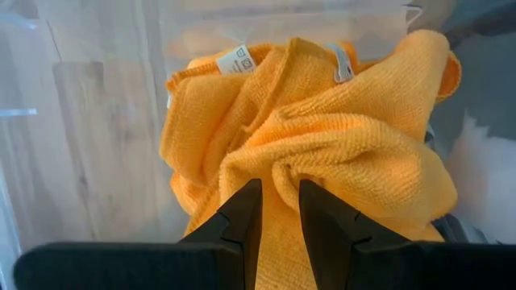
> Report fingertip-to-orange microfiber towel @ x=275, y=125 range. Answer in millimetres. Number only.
31
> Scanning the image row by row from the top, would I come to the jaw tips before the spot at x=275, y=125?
no
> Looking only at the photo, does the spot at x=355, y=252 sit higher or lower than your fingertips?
lower
